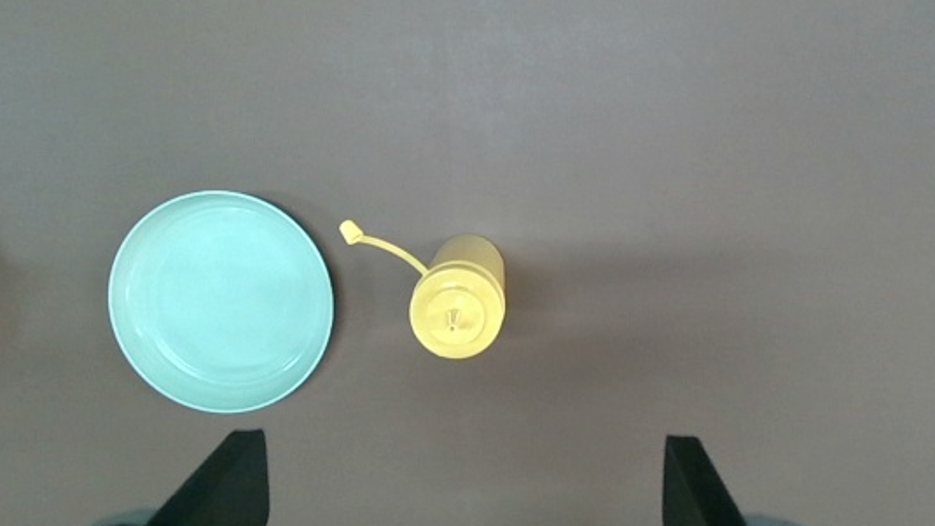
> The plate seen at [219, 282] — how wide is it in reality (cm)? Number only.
19.7
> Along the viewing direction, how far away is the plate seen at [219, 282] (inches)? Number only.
23.8
